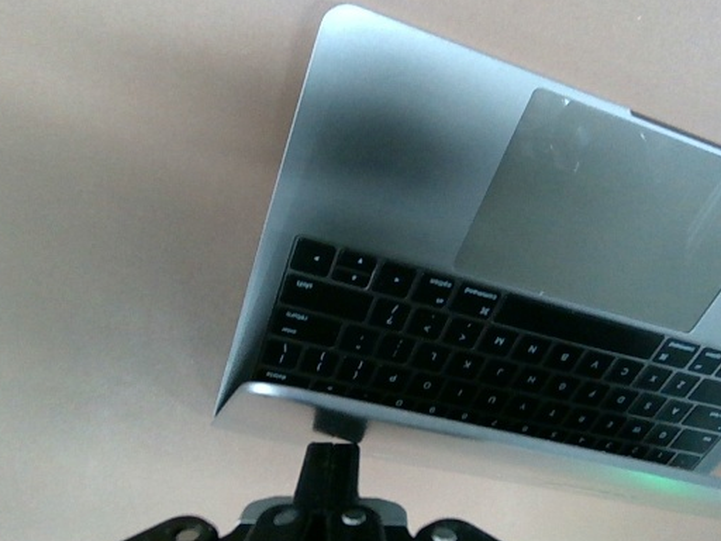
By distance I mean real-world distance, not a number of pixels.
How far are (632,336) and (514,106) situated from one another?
13.9cm

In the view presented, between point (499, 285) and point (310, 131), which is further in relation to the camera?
point (499, 285)

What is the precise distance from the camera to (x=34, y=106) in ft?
0.671

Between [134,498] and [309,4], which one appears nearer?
[309,4]

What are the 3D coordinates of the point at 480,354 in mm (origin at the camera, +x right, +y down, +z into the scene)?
(60, 42, 272)

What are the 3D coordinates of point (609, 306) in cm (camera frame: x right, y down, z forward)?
(12.0, 1.7, 26.2)

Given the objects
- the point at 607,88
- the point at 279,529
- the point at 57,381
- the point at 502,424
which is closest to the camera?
the point at 279,529

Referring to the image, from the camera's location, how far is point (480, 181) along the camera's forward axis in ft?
0.739

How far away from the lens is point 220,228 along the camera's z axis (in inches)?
9.25

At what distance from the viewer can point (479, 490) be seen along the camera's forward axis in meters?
0.331

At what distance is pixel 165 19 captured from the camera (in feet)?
0.633

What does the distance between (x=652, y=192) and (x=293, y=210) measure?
15.5 cm

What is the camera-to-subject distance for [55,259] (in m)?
0.237

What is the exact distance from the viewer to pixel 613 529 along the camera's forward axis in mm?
363

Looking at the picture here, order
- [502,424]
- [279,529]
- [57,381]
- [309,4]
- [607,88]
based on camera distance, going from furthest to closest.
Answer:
[502,424]
[57,381]
[607,88]
[309,4]
[279,529]

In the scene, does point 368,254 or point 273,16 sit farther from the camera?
point 368,254

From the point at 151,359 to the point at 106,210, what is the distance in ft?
0.261

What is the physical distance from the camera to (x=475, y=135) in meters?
0.216

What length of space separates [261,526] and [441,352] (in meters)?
0.167

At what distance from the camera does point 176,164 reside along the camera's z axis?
21.9 cm

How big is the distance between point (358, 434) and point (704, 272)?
0.182m

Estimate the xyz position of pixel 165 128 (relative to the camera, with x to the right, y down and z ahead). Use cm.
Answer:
(-7.6, -5.5, 21.2)

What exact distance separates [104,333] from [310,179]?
126 mm
